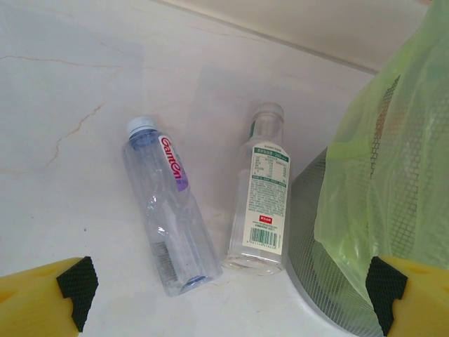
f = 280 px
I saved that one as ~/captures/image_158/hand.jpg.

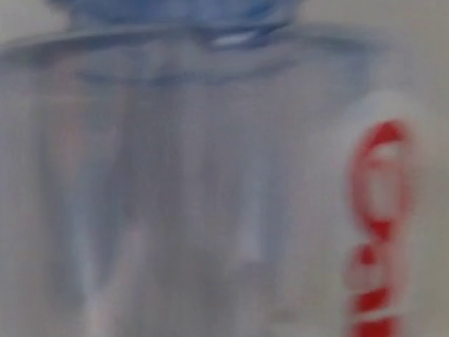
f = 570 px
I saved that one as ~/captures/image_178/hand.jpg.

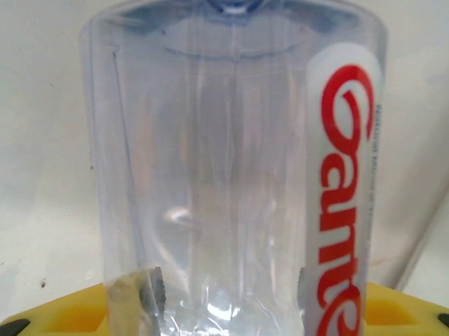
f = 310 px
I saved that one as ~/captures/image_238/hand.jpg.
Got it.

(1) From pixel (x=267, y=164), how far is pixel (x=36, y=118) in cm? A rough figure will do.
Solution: Roughly 9 cm.
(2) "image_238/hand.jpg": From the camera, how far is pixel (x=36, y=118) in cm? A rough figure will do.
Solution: Roughly 11 cm.
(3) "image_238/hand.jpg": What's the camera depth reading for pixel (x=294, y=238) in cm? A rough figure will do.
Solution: Roughly 9 cm.
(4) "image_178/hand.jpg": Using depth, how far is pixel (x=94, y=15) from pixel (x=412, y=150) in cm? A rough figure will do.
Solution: Roughly 6 cm.
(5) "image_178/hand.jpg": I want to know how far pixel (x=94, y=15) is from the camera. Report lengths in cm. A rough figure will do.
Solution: Roughly 9 cm.
